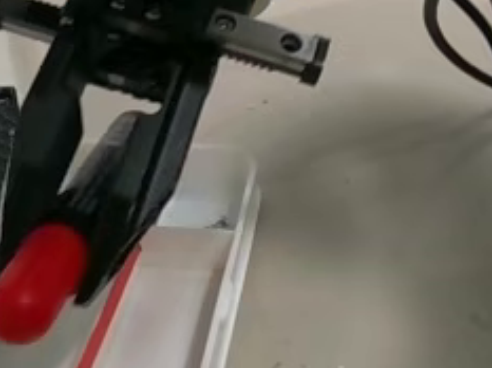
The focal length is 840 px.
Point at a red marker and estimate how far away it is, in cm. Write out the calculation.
Position in the image: (34, 290)
Edges: (8, 264), (64, 303)
Span in the image = sqrt((64 - 8)^2 + (303 - 264)^2) = 68 px
Actual span: about 1.7 cm
Depth = focal length * actual span / span in the image = 840 * 1.7 / 68 = 21.0 cm
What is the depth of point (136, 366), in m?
0.267
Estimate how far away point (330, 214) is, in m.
0.351
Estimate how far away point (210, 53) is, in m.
0.251
